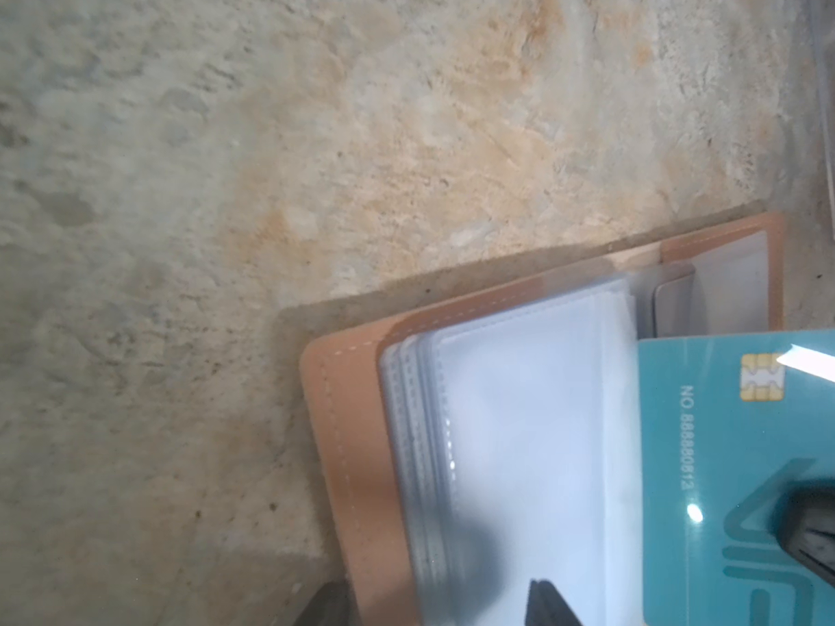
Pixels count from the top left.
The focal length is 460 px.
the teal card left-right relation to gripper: right
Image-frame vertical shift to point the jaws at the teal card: up
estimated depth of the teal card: 11.0 centimeters
